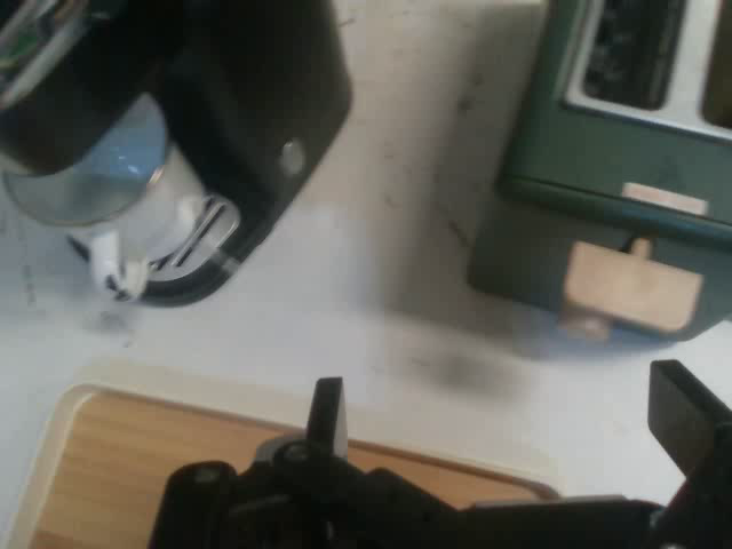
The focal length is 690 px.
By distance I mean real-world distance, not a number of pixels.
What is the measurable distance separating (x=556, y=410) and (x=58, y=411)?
29.6 cm

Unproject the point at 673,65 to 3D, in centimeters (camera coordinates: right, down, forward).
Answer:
(12.6, -8.6, 28.9)

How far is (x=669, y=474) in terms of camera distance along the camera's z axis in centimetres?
39.1

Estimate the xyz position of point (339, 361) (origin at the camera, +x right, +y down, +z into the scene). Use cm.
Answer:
(-1.7, 5.4, 41.8)

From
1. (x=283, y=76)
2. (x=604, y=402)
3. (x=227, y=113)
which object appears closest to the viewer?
(x=227, y=113)

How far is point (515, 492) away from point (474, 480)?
0.024m

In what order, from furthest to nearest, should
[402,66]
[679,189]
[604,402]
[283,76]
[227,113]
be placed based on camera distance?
[402,66]
[604,402]
[283,76]
[227,113]
[679,189]

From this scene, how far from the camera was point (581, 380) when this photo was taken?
408mm

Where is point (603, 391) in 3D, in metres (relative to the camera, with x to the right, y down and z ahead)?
(0.137, 0.069, 0.405)

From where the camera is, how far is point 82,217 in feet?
1.179

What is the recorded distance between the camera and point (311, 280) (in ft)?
1.424

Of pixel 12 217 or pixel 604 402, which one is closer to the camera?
pixel 604 402

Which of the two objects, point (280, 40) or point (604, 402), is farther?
point (604, 402)

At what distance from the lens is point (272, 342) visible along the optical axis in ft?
1.391

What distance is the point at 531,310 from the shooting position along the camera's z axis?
421 millimetres

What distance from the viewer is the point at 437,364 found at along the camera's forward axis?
0.415 m

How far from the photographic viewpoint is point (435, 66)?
473mm

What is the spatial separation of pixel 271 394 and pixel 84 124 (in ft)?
0.654

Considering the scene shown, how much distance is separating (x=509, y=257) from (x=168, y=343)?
216 mm

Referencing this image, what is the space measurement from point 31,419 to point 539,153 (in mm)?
334

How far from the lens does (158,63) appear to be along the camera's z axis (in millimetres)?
290

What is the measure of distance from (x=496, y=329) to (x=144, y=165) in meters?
0.221

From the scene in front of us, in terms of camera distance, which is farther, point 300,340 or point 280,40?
point 300,340
